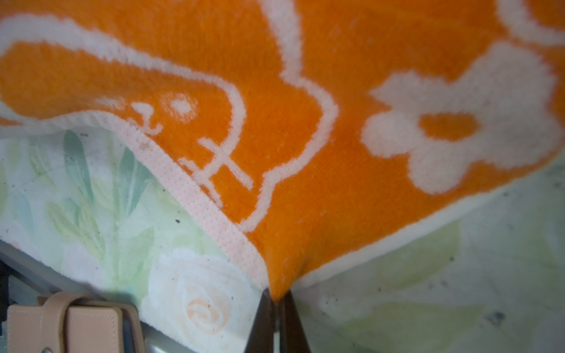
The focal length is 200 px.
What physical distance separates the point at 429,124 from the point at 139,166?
143mm

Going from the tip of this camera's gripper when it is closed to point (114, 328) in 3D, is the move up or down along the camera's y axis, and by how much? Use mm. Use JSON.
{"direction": "down", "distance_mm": 30}

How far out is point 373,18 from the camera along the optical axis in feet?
0.221

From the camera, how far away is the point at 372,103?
0.073 meters

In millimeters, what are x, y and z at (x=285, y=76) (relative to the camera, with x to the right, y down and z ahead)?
(3, -41, 78)

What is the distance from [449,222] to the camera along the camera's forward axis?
0.074 m

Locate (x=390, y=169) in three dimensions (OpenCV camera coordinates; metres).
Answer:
(0.044, -0.006, 0.076)

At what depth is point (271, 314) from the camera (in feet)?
0.247

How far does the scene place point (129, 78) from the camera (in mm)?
97

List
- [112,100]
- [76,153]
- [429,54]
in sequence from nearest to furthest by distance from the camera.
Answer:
1. [429,54]
2. [112,100]
3. [76,153]

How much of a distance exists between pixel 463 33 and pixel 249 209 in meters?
0.097

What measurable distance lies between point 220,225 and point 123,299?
0.316ft

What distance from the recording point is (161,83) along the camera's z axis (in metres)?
0.095

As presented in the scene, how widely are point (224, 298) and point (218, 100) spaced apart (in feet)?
0.315

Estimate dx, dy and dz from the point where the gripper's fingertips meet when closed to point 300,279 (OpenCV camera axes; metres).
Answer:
(0.012, -0.010, -0.001)

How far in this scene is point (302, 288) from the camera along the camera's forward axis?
0.095m

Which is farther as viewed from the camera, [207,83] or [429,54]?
[207,83]

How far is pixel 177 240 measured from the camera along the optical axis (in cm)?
11.4

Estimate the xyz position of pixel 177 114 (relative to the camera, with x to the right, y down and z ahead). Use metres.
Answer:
(-0.049, -0.033, 0.097)

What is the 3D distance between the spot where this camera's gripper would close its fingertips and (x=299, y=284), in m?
0.014

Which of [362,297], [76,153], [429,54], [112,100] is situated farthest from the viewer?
[76,153]

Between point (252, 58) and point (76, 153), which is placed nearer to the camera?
point (252, 58)

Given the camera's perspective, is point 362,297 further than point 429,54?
Yes

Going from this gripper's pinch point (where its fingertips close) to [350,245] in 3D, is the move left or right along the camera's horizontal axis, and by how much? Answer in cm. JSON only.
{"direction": "right", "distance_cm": 3.2}

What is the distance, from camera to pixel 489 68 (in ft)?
0.203

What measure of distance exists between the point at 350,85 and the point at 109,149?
0.141 metres

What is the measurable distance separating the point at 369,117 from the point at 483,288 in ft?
0.240
